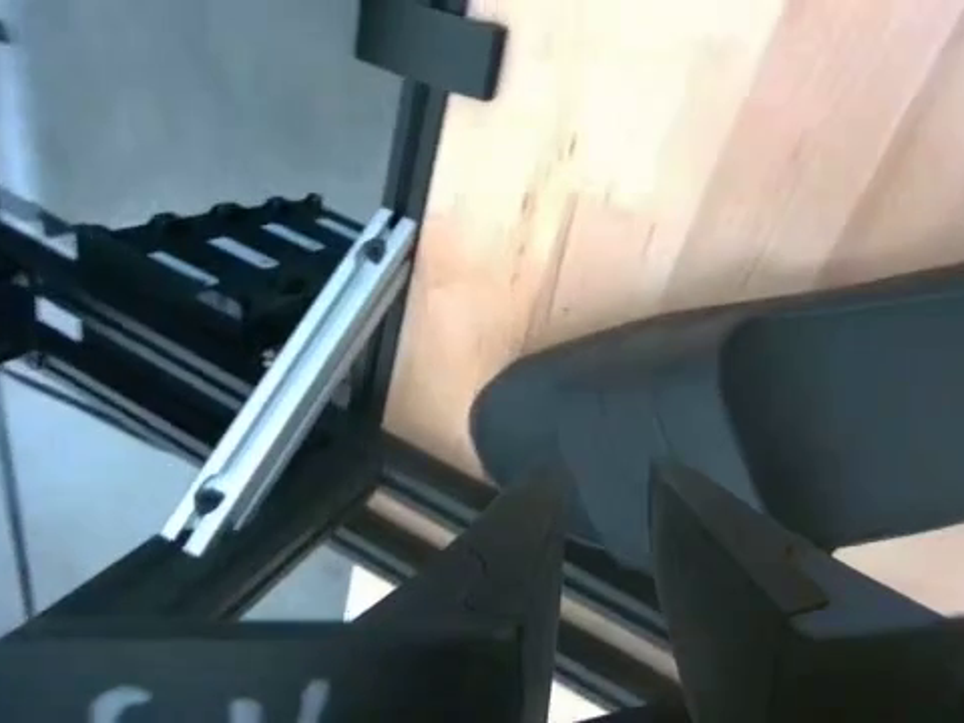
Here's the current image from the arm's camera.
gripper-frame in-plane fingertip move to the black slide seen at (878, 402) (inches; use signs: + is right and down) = (3.6, 1.0)
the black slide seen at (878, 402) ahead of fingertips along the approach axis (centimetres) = 8.9
